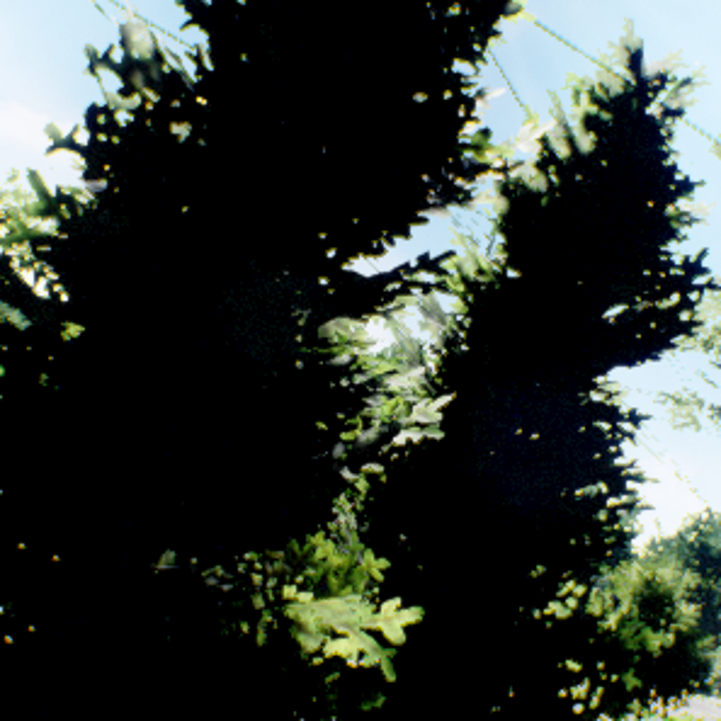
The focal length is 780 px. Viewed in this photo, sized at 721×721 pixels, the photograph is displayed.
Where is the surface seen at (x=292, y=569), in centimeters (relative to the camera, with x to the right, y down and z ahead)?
(-60, 189, 704)

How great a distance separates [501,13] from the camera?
286 inches

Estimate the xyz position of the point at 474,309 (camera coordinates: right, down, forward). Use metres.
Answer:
(1.60, -0.70, 10.66)

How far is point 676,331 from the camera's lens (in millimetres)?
10524

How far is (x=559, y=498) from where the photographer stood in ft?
32.6

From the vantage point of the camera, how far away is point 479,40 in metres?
7.47

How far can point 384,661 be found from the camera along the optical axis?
6477 millimetres

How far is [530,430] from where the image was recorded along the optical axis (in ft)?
36.3

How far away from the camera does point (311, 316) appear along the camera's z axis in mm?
5419

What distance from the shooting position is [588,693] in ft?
35.3

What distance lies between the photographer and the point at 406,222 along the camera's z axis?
6.38 meters

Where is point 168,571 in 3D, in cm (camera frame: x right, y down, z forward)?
(-169, 188, 694)
